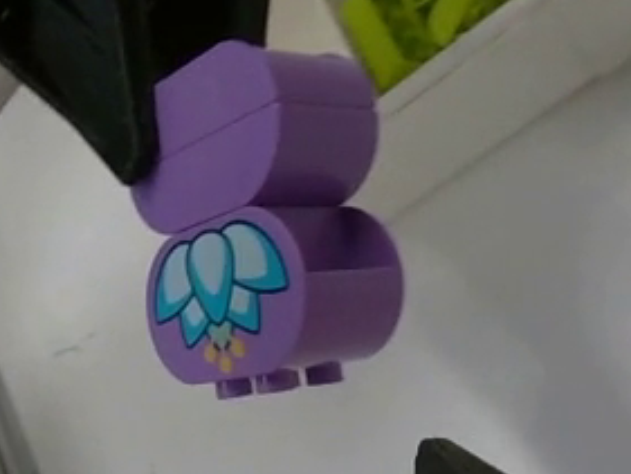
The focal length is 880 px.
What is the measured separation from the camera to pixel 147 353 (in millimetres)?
564

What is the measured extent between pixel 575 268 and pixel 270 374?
0.878 feet

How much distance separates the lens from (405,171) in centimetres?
46.5

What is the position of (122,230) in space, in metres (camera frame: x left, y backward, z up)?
(0.137, -0.620, 0.005)

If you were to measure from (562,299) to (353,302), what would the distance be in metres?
0.257

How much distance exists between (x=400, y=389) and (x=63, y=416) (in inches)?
10.08

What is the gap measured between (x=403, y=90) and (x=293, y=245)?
0.764 ft

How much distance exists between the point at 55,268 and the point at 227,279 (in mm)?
476

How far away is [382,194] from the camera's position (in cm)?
47.2

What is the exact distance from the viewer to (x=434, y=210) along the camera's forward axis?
1.596ft

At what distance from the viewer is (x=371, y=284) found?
0.201 meters

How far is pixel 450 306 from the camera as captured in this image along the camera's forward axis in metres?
0.460

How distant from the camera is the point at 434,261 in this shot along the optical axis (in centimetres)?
47.5

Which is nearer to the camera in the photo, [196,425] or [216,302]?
[216,302]

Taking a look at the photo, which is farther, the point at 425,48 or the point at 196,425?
the point at 196,425

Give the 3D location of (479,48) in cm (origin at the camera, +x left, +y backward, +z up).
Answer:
(-6.9, -40.5, 8.0)

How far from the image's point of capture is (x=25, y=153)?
2.373ft

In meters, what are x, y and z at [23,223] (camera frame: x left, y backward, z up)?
(0.234, -0.690, 0.012)

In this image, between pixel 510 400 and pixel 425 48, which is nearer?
pixel 510 400

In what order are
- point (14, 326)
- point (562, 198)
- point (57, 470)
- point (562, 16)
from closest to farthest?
point (562, 16) < point (562, 198) < point (57, 470) < point (14, 326)

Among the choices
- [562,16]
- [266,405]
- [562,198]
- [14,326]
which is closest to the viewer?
[562,16]

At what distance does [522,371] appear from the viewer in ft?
1.402

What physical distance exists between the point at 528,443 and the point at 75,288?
0.351 metres
